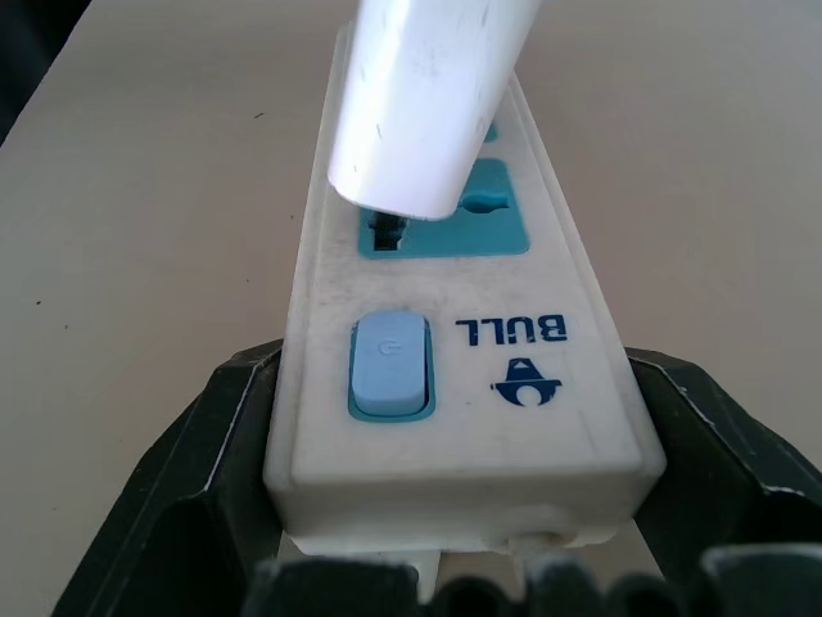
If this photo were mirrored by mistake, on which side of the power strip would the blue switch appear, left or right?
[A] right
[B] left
[A] right
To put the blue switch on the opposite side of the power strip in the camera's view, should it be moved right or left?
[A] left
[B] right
[B] right
